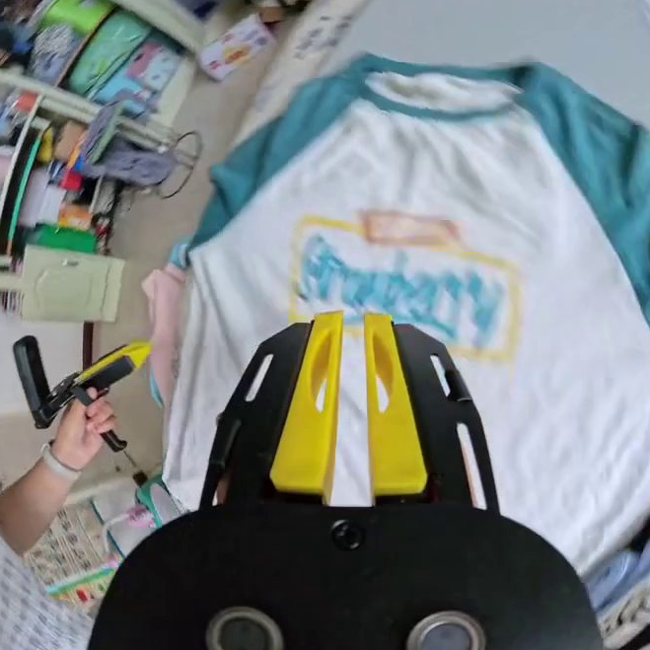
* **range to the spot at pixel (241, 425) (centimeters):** 7.4
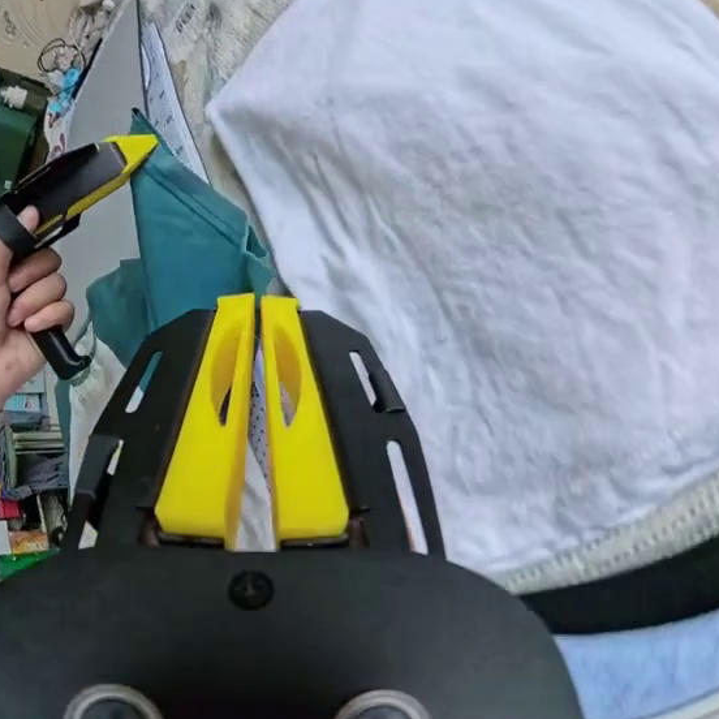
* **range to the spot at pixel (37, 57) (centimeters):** 84.6
